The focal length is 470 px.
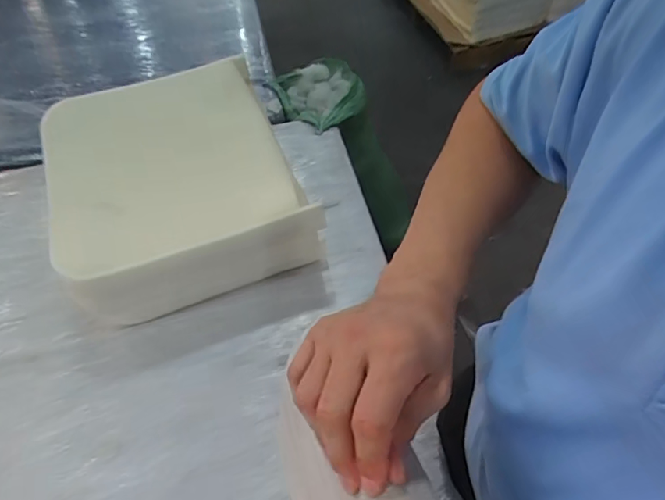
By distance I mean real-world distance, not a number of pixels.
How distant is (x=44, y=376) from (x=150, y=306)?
0.683 feet

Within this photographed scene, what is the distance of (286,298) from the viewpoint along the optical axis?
86.5 cm

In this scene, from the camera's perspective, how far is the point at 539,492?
11.28 inches

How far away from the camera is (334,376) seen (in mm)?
291

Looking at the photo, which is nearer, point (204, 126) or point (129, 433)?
point (129, 433)

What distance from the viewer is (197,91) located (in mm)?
1007

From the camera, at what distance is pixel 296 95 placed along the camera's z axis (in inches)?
49.49

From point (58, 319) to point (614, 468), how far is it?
90.2 cm

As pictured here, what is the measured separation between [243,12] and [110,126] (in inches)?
25.87

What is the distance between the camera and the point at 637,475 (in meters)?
0.209

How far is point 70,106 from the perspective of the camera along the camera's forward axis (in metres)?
0.947

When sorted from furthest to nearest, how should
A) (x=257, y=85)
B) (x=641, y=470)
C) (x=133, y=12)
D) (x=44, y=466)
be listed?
(x=133, y=12), (x=257, y=85), (x=44, y=466), (x=641, y=470)

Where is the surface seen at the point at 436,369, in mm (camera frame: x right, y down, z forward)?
(68, 78, 307)

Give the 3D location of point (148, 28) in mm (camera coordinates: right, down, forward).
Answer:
(-569, -685, 1461)

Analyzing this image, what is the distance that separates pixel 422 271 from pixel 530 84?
16.9 centimetres

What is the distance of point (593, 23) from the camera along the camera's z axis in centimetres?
29.4

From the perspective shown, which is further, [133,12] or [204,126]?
[133,12]

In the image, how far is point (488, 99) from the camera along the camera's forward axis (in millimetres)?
417

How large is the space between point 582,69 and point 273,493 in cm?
65.0

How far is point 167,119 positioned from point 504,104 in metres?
0.845

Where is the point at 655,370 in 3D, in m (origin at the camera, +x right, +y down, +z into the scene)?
(0.137, 0.051, 0.200)

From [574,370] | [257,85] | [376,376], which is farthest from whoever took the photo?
[257,85]

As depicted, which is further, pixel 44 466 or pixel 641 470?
pixel 44 466
